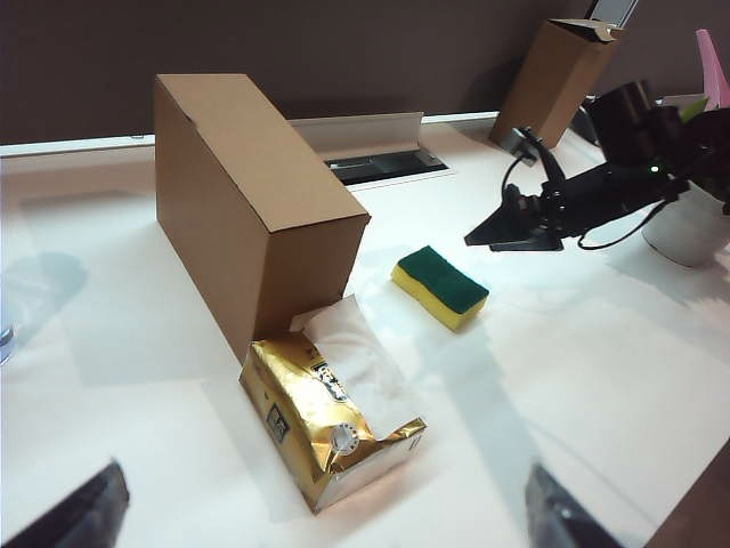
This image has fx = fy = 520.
Are my fingertips within 80 centimetres of the tissue pack @ (329, 417)? Reply YES or NO.
Answer: YES
